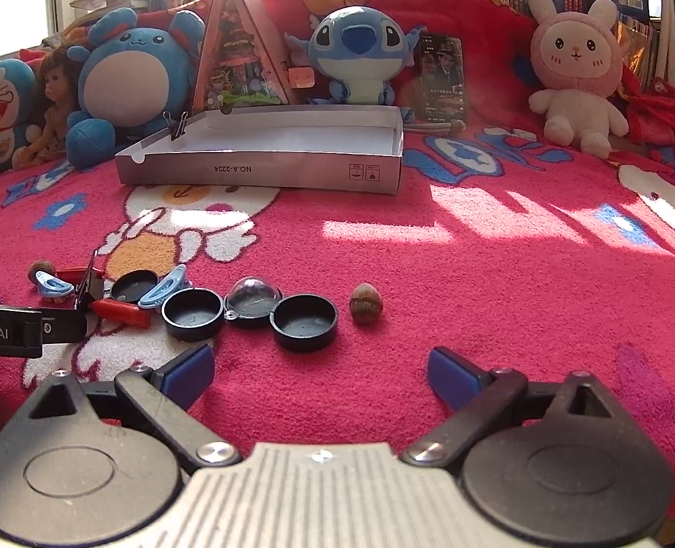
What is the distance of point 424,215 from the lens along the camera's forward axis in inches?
11.07

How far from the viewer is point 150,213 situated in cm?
28.9

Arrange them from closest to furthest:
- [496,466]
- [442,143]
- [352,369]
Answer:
[496,466], [352,369], [442,143]

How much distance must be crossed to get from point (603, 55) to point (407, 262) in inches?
19.87

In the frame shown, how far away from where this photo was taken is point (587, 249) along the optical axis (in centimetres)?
23.5

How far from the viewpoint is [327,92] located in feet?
1.66

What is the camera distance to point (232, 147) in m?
0.42

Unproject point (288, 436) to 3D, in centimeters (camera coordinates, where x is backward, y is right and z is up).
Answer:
(-13.7, -1.9, -6.7)

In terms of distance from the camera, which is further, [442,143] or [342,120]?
[342,120]

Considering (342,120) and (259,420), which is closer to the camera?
(259,420)

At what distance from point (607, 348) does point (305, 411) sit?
16.5cm

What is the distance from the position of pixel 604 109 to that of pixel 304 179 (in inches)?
19.41

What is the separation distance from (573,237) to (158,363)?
30.3cm

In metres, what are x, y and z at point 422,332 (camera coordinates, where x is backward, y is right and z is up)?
(-0.183, 0.044, -0.030)

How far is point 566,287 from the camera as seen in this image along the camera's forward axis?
7.93 inches

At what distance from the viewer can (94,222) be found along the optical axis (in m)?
0.28

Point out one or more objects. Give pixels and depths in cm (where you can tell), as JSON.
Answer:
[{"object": "clear dome capsule", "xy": [252, 302]}, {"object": "triangular toy house", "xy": [243, 49], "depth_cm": 45.9}, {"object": "binder clip", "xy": [180, 127], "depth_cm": 43.3}, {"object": "open white cardboard tray", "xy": [260, 170], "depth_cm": 31.3}]

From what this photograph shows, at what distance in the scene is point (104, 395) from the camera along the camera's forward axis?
2.95 inches
